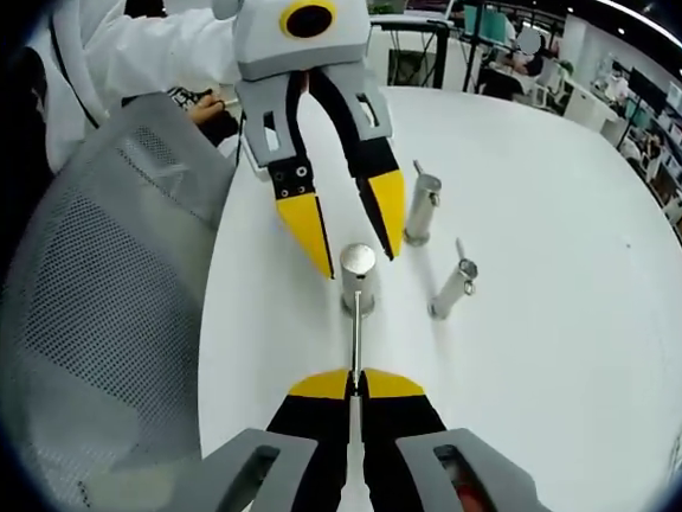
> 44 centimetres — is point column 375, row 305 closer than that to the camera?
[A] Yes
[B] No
A
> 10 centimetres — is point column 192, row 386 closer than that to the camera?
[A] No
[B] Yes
A
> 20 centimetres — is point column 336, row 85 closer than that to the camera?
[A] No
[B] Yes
B
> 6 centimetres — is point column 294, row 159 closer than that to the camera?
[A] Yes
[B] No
B
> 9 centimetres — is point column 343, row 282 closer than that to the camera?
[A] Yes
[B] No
B
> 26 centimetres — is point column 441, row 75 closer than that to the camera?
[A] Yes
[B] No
B
